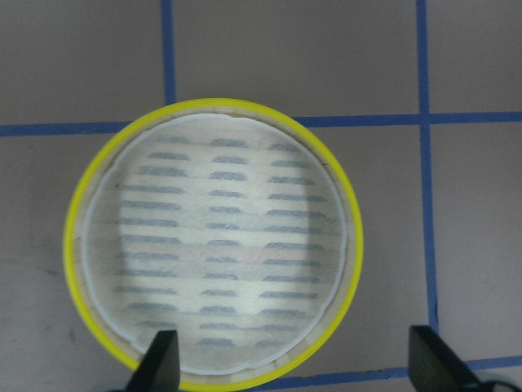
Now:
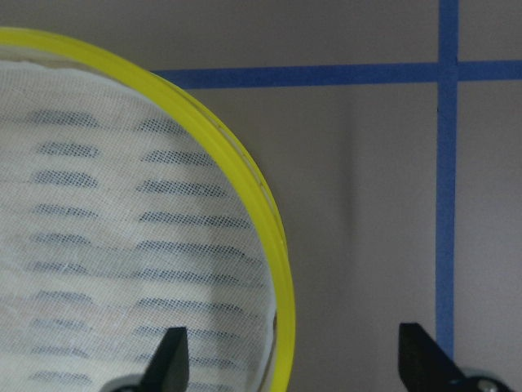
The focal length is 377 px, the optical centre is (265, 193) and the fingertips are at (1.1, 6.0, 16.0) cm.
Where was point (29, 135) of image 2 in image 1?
[211, 152]
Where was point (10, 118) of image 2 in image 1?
[202, 143]
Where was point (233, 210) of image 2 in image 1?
[321, 192]
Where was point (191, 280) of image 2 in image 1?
[297, 231]
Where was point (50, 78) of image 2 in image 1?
[226, 122]
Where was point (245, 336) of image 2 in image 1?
[326, 262]
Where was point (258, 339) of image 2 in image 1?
[333, 263]
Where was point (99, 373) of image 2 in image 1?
[243, 288]
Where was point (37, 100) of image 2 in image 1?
[217, 134]
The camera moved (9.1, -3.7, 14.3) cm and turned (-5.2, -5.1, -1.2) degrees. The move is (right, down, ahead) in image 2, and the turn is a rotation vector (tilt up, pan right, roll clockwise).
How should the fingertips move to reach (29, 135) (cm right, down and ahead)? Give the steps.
Same point in image 1: (211, 152)
Lens distortion: small
With the camera's turn undone = (211, 152) rotated by (5.2, 5.1, 1.2) degrees = (246, 117)
Disparity in x = 246 - 29 = 217 px
Pixels from centre = 246 - 265 = -19 px
Depth = (focal length × move right - pixels from centre × move ahead) / disparity = (377 × 9.1 - (-19) × 14.3) / 217 = (3430.7 - (-271.7)) / 217 = 3702.4 / 217 = 17.1 cm
Right of the camera = (x - centre x) × depth / focal length = (29 - 265) × 17.1 / 377 = -10.7 cm
Down from the camera = (y - centre y) × depth / focal length = (135 - 193) × 17.1 / 377 = -2.6 cm
From the fingertips = (right, down, depth) - fingertips = (-10.7, -2.6, 17.1) - (1.1, 6.0, 16.0) = (-11.8, -8.6, 1.1) cm
If I closed now, would that point be between the fingertips? no
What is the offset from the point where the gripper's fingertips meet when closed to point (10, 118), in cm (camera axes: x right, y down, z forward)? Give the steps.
Same point in image 1: (202, 143)
Lens distortion: small
With the camera's turn undone = (202, 143) rotated by (5.2, 5.1, 1.2) degrees = (237, 107)
Disparity in x = 237 - 10 = 227 px
Pixels from centre = 237 - 265 = -28 px
Depth = (focal length × move right - pixels from centre × move ahead) / disparity = (377 × 9.1 - (-28) × 14.3) / 227 = (3430.7 - (-400.4)) / 227 = 3831.1 / 227 = 16.9 cm
Right of the camera = (x - centre x) × depth / focal length = (10 - 265) × 16.9 / 377 = -11.4 cm
Down from the camera = (y - centre y) × depth / focal length = (118 - 193) × 16.9 / 377 = -3.4 cm
From the fingertips = (right, down, depth) - fingertips = (-11.4, -3.4, 16.9) - (1.1, 6.0, 16.0) = (-12.5, -9.4, 0.9) cm
If I closed now, would that point be between the fingertips? no
